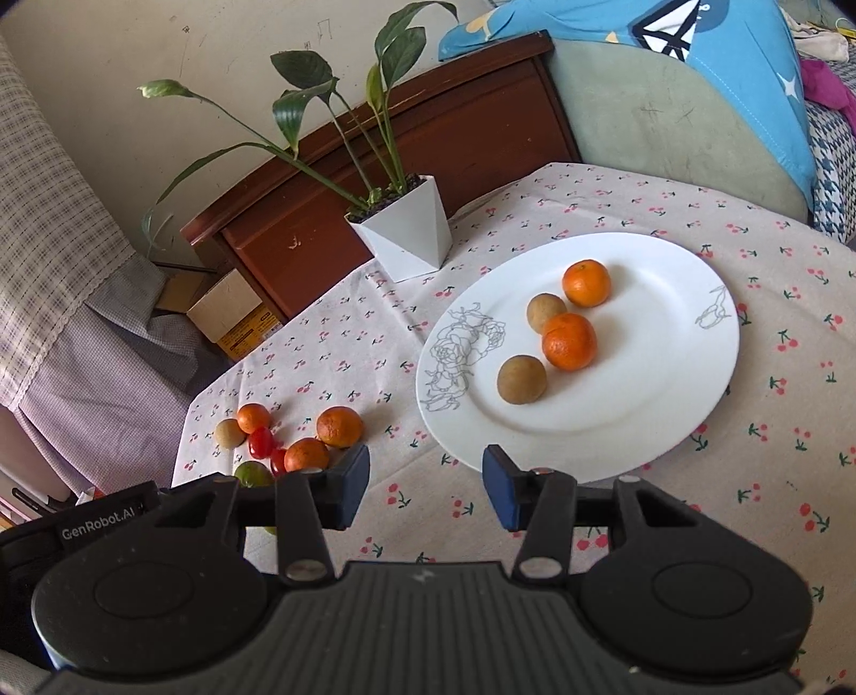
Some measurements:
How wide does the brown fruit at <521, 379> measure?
approx. 27 mm

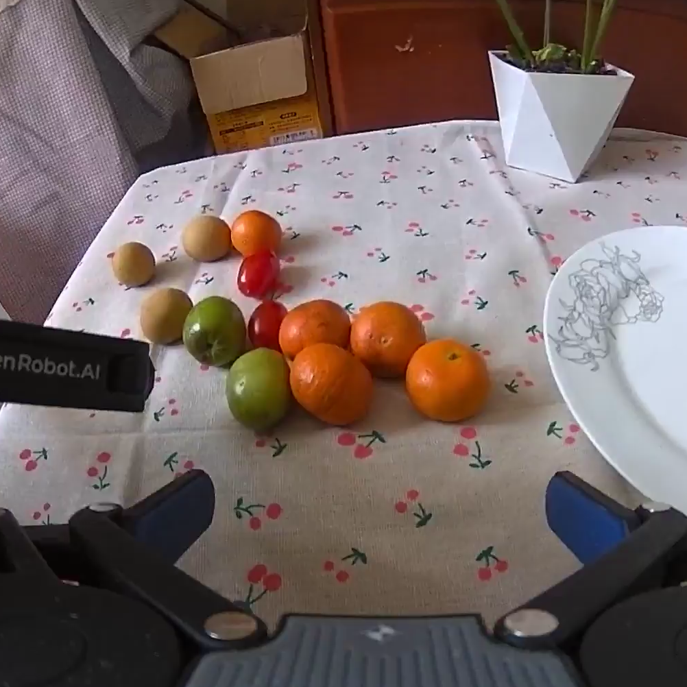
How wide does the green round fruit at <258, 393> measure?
approx. 25 mm

